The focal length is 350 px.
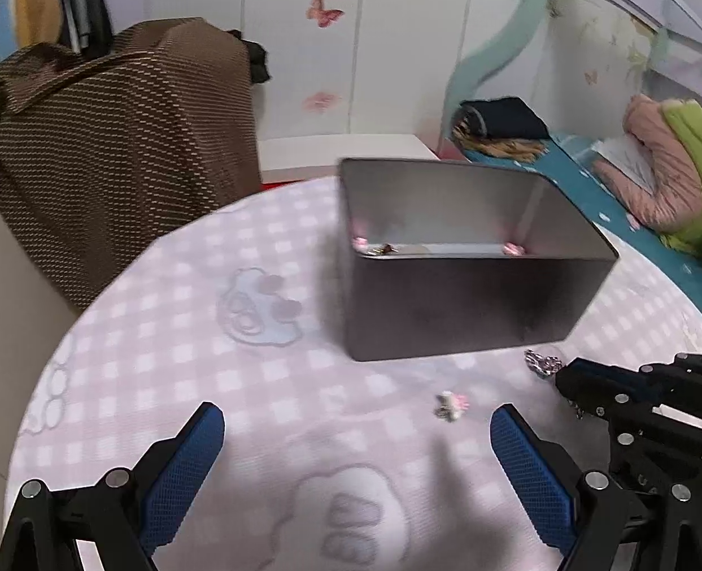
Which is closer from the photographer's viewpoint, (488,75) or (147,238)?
(147,238)

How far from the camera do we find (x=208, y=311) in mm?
194

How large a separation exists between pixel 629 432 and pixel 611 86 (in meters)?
1.88

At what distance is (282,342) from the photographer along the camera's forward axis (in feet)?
0.59

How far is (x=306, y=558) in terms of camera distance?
0.342 ft

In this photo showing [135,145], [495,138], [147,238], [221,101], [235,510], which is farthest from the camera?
[495,138]

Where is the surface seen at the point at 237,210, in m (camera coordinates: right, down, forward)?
(-0.093, -0.063, 0.271)

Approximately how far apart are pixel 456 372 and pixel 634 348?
14.7cm

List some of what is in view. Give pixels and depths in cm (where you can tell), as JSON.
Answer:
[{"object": "grey metal tin", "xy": [470, 297], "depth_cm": 14.8}, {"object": "brown dotted cloth", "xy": [120, 132], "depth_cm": 42.1}, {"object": "pink checked tablecloth", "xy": [177, 353], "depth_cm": 17.2}, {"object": "silver chain", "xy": [541, 363]}]

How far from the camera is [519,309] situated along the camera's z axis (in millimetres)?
159

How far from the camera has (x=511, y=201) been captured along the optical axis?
221 millimetres

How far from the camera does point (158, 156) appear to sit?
0.46m

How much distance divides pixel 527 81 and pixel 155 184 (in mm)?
1432

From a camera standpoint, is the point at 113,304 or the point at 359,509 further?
the point at 113,304

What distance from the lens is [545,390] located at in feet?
0.53

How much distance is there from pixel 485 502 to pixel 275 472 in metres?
0.09

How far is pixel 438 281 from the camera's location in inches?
5.49

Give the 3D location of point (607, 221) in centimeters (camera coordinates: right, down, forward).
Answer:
(82.1, -22.4, 88.1)
